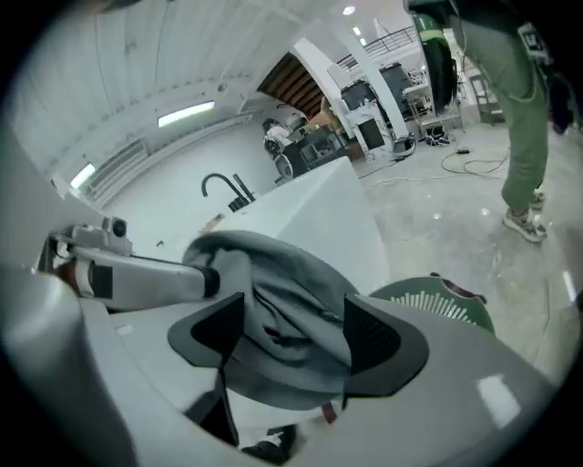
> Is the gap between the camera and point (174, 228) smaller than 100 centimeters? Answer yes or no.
No.
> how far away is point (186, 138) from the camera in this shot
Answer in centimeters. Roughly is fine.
230
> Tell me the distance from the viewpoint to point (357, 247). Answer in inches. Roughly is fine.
13
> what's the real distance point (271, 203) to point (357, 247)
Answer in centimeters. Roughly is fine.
42
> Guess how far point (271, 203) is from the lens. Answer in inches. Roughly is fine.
24
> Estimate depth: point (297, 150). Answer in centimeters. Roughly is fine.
223
